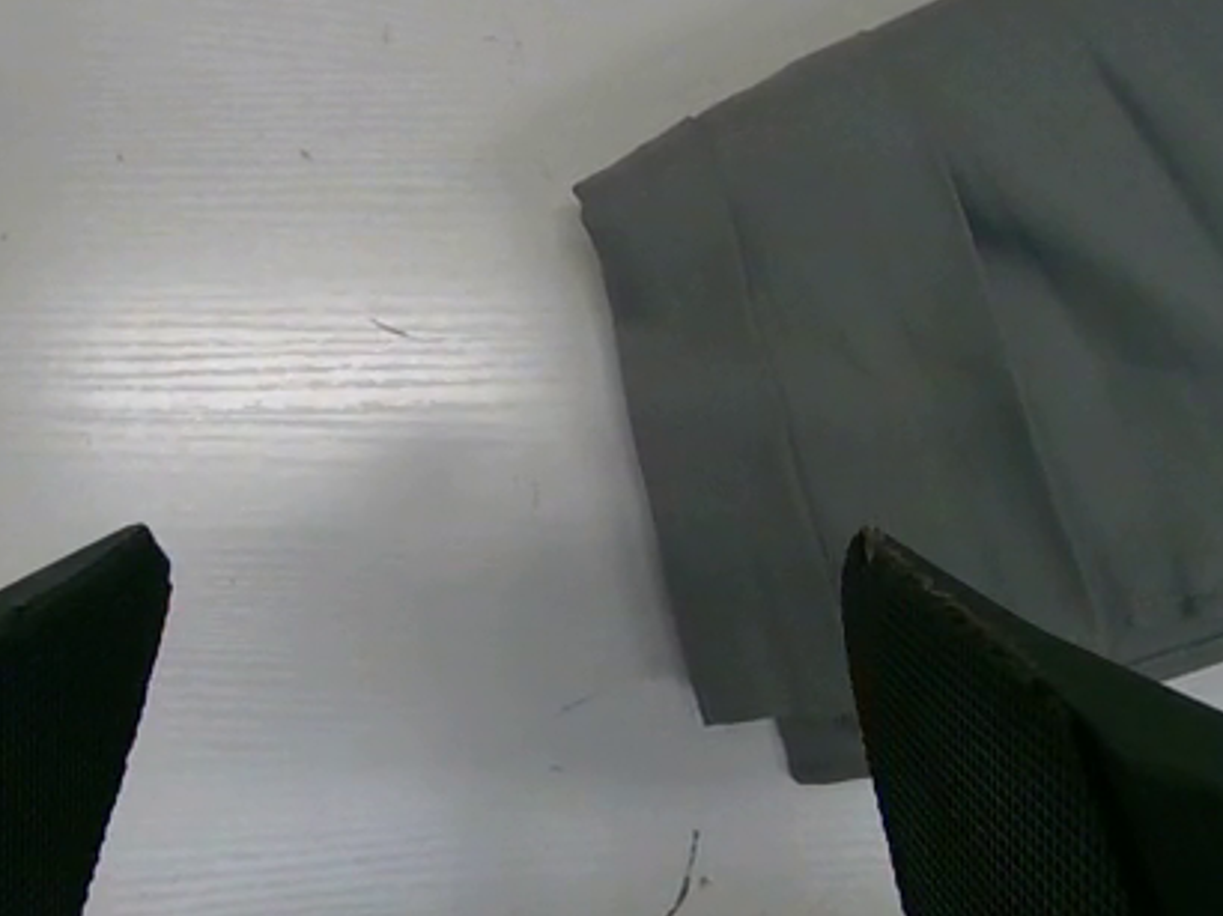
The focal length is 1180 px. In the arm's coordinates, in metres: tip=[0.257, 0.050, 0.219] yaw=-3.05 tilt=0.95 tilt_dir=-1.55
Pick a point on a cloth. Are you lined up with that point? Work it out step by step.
Cloth: at (1063, 281)
Going straight down, the gripper lands at: (456, 511)
Gap right in the image ≈ 0.166 m
Gap up in the image ≈ 0.067 m
Image right, in the arm's axes = (cos(yaw), sin(yaw)) = (cos(-3.05), sin(-3.05)) = (-0.996, -0.091)
Image up, in the arm's axes = (-sin(yaw), cos(yaw)) = (0.091, -0.996)
Move = gap right * image right + gap up * image up = 0.166 * (-0.996, -0.091) + 0.067 * (0.091, -0.996) = (-0.159, -0.082) m
Goal = tip + move = (0.257, 0.050) + (-0.159, -0.082) = (0.098, -0.032) m
Distance to move = sqrt((-0.159)^2 + (-0.082)^2) = 0.179 m
Lined up (within 0.02 m)? 0.179 >= 0.02, so no
